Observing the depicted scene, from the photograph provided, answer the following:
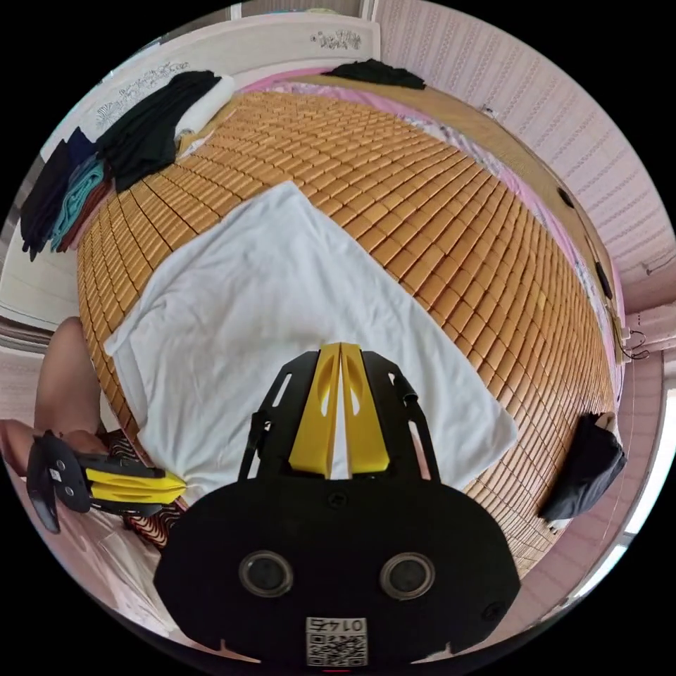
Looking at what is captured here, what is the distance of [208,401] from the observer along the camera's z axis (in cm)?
16.0

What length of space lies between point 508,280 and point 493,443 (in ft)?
0.722

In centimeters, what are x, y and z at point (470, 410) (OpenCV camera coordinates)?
(14.2, 7.2, 17.6)

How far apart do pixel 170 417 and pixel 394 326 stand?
0.250m

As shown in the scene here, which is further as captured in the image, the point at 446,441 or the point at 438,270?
the point at 438,270

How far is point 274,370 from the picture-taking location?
174 mm

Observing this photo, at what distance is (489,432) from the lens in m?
0.172

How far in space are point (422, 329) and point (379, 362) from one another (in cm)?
11.6

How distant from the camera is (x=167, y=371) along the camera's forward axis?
15.8 centimetres

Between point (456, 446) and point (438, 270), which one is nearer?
point (456, 446)

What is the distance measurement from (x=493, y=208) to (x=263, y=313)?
1.353 feet

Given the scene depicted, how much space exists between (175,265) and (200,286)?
5.6cm

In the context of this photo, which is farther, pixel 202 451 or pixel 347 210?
pixel 347 210

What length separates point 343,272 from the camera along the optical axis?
0.636 ft

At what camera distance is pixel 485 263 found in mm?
213

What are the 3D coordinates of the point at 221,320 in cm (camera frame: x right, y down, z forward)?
(-11.5, -2.3, 17.5)

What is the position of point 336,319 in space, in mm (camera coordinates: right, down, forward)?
(-1, -23, 185)

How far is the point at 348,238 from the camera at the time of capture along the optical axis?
0.201m

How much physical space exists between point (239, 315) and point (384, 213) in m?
0.210

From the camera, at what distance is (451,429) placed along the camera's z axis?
0.172m

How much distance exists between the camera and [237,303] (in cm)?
17.9
